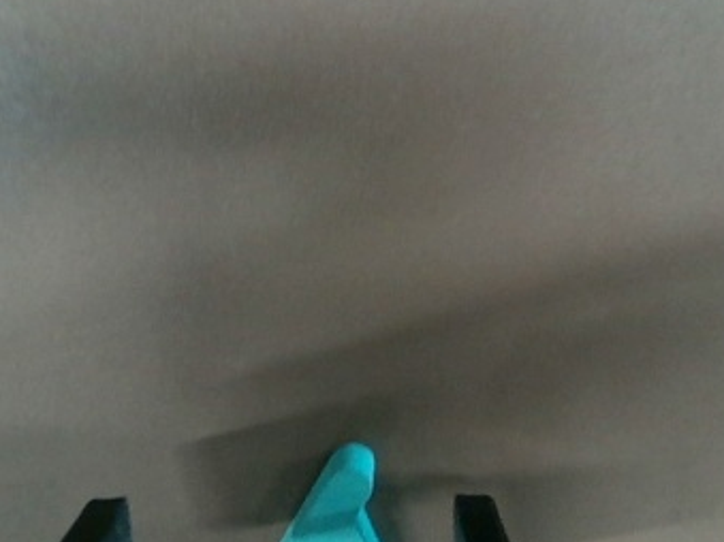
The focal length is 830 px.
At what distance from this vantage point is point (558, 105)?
0.437ft

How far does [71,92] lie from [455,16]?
0.067 meters

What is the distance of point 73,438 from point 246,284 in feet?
0.169

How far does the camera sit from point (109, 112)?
0.141 metres

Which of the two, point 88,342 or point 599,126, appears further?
point 88,342

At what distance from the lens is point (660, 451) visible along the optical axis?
156 millimetres

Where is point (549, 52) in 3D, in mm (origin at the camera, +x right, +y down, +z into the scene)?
(30, -35, 130)

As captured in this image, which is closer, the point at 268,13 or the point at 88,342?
the point at 268,13

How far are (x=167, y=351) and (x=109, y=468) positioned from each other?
0.031 metres

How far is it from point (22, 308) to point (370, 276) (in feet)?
0.221

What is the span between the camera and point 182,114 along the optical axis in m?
0.140

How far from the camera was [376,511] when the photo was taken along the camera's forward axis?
0.167 m

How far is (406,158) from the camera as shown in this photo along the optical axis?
139mm

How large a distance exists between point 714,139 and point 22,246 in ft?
0.402

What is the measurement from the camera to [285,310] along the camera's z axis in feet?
0.499

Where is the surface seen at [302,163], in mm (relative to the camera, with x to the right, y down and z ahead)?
(-10, -19, 141)

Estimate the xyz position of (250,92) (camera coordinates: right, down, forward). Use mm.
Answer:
(-19, -30, 137)

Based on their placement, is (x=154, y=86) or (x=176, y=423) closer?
(x=154, y=86)

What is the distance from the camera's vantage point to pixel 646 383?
15.1 cm

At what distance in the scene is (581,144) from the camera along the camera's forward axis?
135mm

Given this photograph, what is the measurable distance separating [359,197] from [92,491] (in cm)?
8.6
